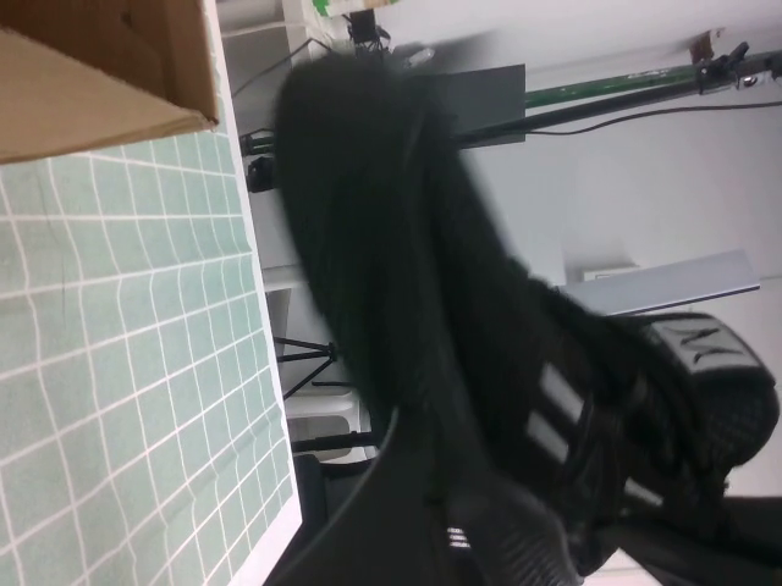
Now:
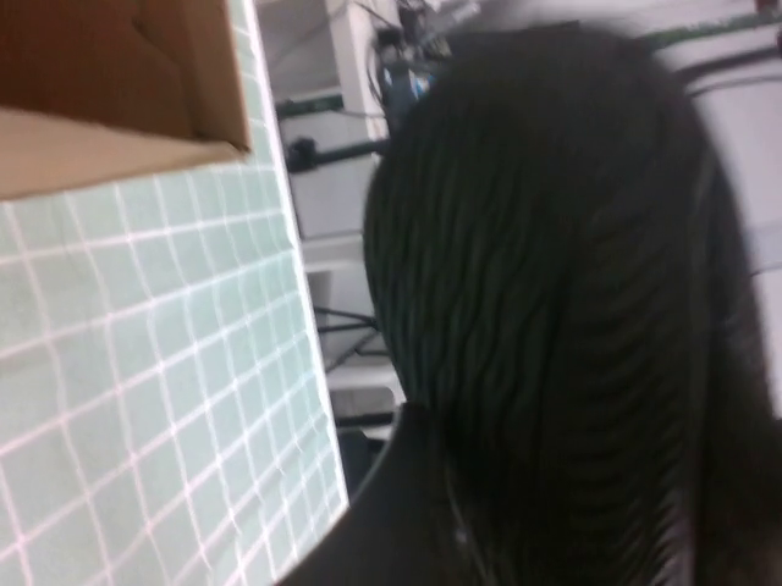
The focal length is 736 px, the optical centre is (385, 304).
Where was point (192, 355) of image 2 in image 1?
[155, 331]
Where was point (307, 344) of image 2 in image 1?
[263, 341]
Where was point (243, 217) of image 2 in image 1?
[206, 216]
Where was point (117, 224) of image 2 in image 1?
[92, 202]
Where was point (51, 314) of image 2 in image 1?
[32, 271]
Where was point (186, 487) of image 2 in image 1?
[145, 447]
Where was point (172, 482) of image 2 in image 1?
[134, 440]
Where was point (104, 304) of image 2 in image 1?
[77, 270]
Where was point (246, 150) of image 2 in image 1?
[214, 121]
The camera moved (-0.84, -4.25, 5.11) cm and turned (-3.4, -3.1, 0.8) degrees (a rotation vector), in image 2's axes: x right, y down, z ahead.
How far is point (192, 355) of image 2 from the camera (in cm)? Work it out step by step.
Match in image 1: (155, 331)
Lens distortion: small
Without the rotation = (155, 331) rotated by (3.4, 3.1, -0.8) degrees = (198, 290)
Disparity in y = 290 - 355 = -65 px
Pixels from centre = 290 - 304 = -14 px
Depth = (focal length · move down - pixels from centre · move ahead) / disparity = (736 · (-4.25) - (-14) · 5.11) / (-65) = (-3128 - (-71.54)) / (-65) = -3056.46 / (-65) = 47.0 cm
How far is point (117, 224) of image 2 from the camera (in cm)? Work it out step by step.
Match in image 1: (92, 202)
Lens distortion: small
Without the rotation = (92, 202) rotated by (3.4, 3.1, -0.8) degrees = (133, 163)
Disparity in y = 163 - 224 = -61 px
Pixels from centre = 163 - 304 = -141 px
Depth = (focal length · move down - pixels from centre · move ahead) / disparity = (736 · (-4.25) - (-141) · 5.11) / (-61) = (-3128 - (-720.51)) / (-61) = -2407.49 / (-61) = 39.5 cm
